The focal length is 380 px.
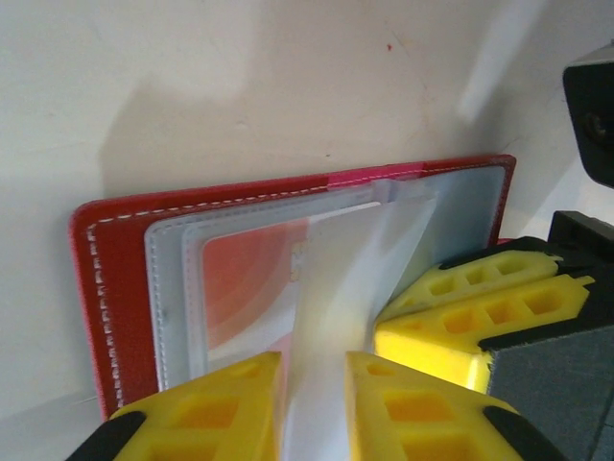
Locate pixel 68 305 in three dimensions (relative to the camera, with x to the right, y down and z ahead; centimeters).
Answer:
(-4.8, 1.5, 7.4)

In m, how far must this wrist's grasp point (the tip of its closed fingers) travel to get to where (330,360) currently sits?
0.030

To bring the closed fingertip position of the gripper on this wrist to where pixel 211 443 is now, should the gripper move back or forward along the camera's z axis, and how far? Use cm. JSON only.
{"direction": "back", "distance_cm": 3.5}

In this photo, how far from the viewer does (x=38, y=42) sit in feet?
0.191

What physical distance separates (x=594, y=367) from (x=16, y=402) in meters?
0.135

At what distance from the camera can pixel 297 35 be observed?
8.4cm

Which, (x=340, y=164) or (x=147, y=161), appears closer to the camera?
(x=147, y=161)

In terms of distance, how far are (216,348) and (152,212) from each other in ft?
0.120

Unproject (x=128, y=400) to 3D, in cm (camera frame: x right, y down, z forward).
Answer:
(-4.0, 3.8, 8.3)

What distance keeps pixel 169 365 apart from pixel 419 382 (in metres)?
0.054

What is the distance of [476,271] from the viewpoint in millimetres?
133

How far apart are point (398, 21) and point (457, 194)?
2.47 inches

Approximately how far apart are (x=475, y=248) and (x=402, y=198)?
0.058 meters

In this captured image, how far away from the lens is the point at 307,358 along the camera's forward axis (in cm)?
11.5

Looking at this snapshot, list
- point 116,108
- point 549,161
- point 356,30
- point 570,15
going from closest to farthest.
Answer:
point 116,108
point 356,30
point 570,15
point 549,161

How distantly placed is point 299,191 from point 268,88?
25 mm

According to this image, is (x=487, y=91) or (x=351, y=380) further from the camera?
(x=487, y=91)

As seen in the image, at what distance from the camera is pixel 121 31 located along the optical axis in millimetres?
64

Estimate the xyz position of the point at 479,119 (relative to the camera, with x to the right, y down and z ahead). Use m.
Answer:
(0.063, -0.040, 0.136)

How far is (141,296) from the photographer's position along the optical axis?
7.6 centimetres

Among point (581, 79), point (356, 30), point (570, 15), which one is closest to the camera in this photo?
point (356, 30)

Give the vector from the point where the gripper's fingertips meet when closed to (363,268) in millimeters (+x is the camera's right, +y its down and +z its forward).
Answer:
(16, -23, 23)

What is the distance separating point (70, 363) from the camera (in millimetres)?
78

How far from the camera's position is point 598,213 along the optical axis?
267mm

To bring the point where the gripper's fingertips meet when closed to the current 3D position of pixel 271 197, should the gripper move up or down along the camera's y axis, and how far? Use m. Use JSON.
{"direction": "up", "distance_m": 0.043}

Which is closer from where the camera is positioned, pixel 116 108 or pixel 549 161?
pixel 116 108

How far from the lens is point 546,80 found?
156mm
